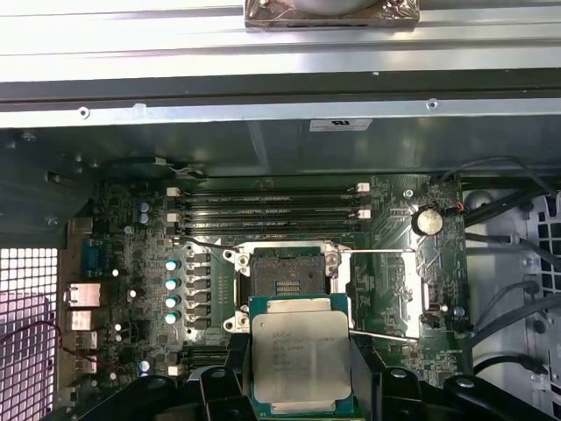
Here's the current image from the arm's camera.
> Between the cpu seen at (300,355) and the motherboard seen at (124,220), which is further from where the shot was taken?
motherboard
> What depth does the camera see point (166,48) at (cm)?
31.5
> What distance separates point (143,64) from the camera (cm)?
31.4
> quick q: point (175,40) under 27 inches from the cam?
Yes
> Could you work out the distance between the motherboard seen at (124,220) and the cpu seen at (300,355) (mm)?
198
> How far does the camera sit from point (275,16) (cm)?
30.8
